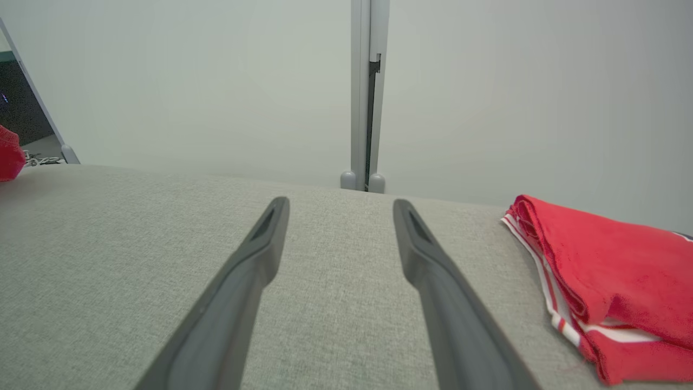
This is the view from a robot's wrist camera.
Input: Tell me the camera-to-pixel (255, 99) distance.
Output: 0.60 m.
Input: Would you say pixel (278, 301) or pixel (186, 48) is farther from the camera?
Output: Pixel (186, 48).
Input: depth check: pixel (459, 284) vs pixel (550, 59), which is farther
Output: Pixel (550, 59).
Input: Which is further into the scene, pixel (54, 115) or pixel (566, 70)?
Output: Pixel (54, 115).
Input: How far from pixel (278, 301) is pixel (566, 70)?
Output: 0.57 m.
